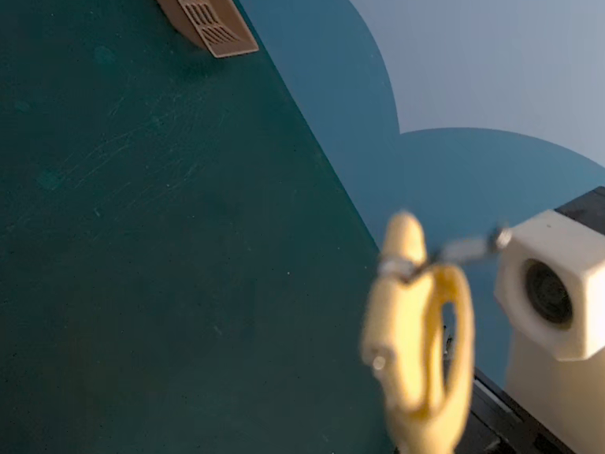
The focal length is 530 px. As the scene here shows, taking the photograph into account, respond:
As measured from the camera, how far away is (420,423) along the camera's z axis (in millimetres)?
76

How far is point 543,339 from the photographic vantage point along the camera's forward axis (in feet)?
0.488

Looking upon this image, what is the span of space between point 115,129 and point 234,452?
0.220m

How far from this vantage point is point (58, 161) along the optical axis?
1.200 feet

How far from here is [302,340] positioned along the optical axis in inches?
18.72

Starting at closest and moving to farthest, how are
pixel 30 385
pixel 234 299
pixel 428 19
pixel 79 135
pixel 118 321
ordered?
pixel 30 385
pixel 118 321
pixel 79 135
pixel 234 299
pixel 428 19

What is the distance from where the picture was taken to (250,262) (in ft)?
1.515

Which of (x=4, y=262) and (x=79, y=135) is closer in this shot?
(x=4, y=262)

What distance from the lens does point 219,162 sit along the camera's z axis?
47.9 centimetres

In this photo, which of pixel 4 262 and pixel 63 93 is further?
pixel 63 93

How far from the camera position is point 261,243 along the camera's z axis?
48.2 cm

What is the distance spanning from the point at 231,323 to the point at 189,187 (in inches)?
4.04

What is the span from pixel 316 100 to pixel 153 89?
0.853 ft

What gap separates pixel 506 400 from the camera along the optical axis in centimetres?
18.9

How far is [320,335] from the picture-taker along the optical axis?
0.497 m

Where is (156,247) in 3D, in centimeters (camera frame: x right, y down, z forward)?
(-9.2, 1.1, 39.7)

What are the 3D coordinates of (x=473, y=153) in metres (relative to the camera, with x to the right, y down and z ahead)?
(0.208, -0.081, 0.612)

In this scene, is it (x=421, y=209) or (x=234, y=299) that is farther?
(x=421, y=209)

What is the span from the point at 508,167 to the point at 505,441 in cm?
47.8

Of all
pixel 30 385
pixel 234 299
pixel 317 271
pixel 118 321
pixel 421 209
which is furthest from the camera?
pixel 421 209

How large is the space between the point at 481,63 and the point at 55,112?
1.366ft

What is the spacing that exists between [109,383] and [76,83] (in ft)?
0.612

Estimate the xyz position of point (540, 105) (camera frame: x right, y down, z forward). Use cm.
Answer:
(27.3, -12.9, 55.8)
